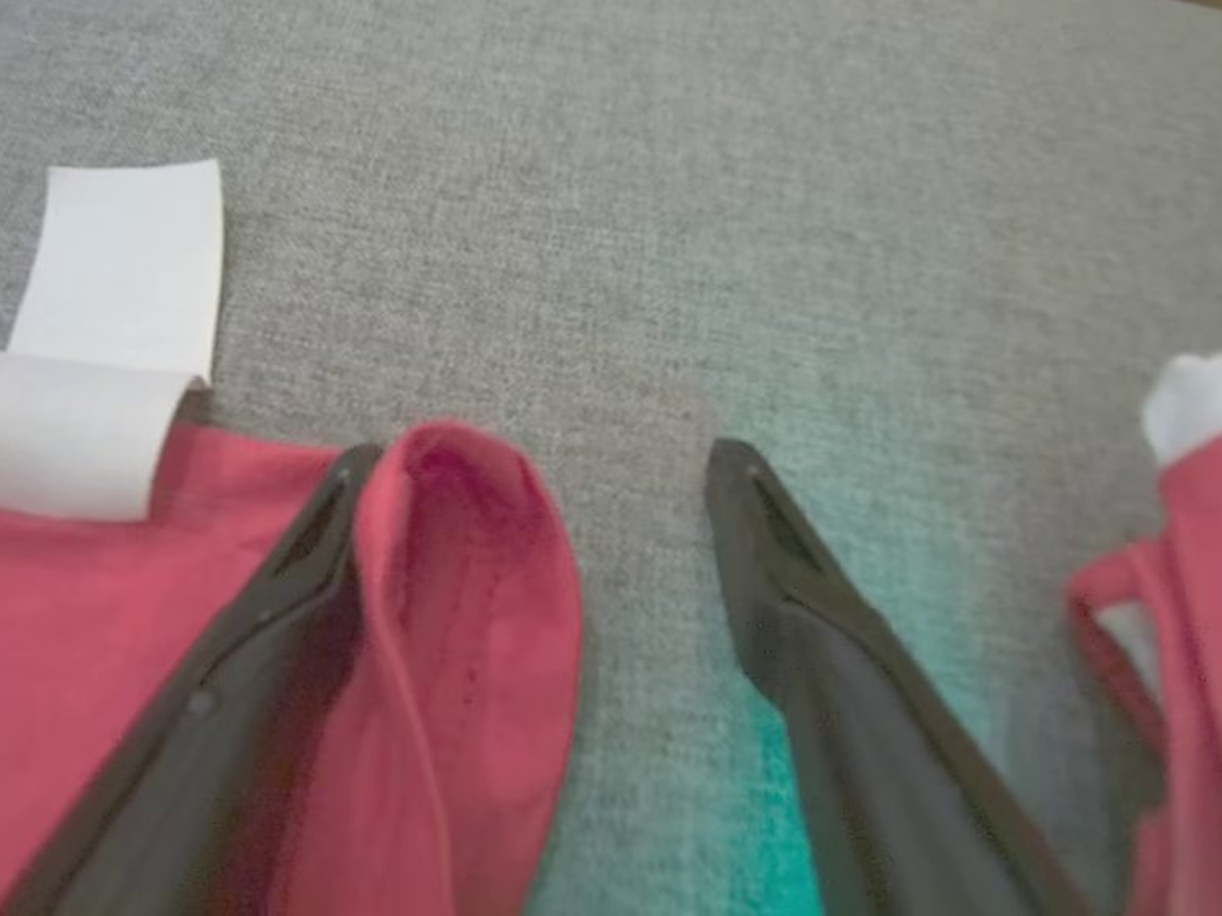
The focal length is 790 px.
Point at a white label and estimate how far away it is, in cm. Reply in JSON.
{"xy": [103, 325], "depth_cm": 10.4}
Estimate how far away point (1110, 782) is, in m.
0.091
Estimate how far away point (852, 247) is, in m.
0.125
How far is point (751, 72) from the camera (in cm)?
14.5
